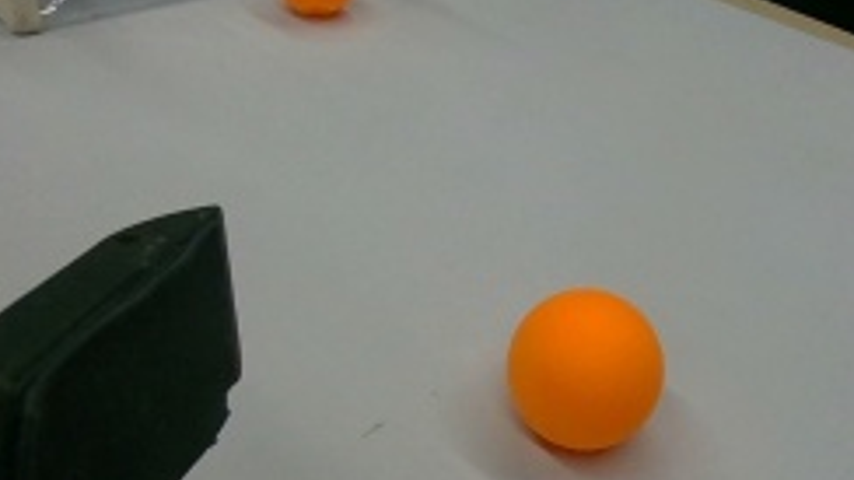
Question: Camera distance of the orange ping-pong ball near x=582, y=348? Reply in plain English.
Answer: Somewhere near 18.0 cm.

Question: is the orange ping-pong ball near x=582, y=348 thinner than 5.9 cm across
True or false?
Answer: True

